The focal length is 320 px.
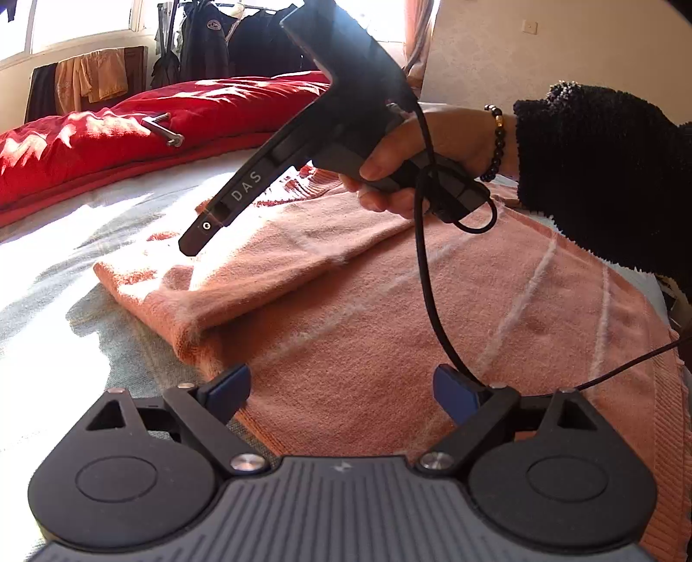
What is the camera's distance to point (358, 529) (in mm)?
42

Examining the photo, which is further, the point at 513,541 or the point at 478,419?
the point at 478,419

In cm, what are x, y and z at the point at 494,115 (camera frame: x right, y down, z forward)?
(10.9, -12.7, 18.7)

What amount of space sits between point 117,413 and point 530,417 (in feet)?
0.412

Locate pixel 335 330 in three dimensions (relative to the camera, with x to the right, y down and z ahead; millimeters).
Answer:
(-4, 24, 196)

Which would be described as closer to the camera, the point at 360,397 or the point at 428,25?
the point at 360,397

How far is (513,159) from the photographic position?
19.8 centimetres

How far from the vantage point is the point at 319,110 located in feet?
0.491

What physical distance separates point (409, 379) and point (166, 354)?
0.146 m

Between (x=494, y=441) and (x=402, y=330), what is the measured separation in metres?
0.132

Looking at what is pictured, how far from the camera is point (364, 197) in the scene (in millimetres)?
211

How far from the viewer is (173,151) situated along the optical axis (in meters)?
0.486

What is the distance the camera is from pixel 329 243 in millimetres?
279

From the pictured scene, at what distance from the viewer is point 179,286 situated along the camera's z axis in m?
0.215

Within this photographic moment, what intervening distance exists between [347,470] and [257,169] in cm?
14.9

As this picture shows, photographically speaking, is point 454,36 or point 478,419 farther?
point 454,36

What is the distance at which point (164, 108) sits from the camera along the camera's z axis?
541 mm

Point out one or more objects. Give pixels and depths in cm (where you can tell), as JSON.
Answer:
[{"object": "rail", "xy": [136, 66], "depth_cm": 102.0}, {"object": "switch", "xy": [530, 27]}, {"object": "sunlit window", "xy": [78, 21]}, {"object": "rack", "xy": [207, 47], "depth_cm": 97.7}]
